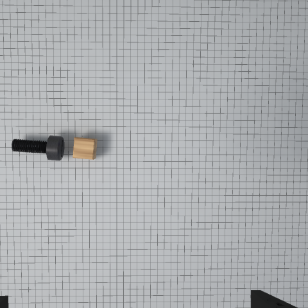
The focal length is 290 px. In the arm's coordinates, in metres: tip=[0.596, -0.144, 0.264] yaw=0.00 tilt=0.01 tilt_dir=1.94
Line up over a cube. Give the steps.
Cube: pixel (84, 148)
Going straight down, the gripper lands at: (130, 197)
Gap right in the image: about -0.054 m
Gap up in the image: about 0.064 m
Image right, in the arm's axes = (cos(yaw), sin(yaw)) = (cos(0.00), sin(0.00)) = (1.000, 0.000)
Image up, in the arm's axes = (-sin(yaw), cos(yaw)) = (0.000, 1.000)
Move = gap right * image right + gap up * image up = -0.054 * (1.000, 0.000) + 0.064 * (0.000, 1.000) = (-0.054, 0.064) m
Goal = tip + move = (0.596, -0.144) + (-0.054, 0.064) = (0.542, -0.080) m
Length of the move = sqrt((-0.054)^2 + 0.064^2) = 0.084 m
Lined up to begin with (within 0.02 m)? 0.084 >= 0.02, so no
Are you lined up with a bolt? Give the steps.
Bolt: pixel (47, 147)
Going straight down, the gripper lands at: (130, 197)
Gap right in the image: about -0.097 m
Gap up in the image: about 0.065 m
Image right, in the arm's axes = (cos(yaw), sin(yaw)) = (cos(0.00), sin(0.00)) = (1.000, 0.000)
Image up, in the arm's axes = (-sin(yaw), cos(yaw)) = (0.000, 1.000)
Move = gap right * image right + gap up * image up = -0.097 * (1.000, 0.000) + 0.065 * (0.000, 1.000) = (-0.097, 0.065) m
Goal = tip + move = (0.596, -0.144) + (-0.097, 0.065) = (0.499, -0.079) m
Length of the move = sqrt((-0.097)^2 + 0.065^2) = 0.117 m
Lined up (within 0.02 m)? 0.117 >= 0.02, so no
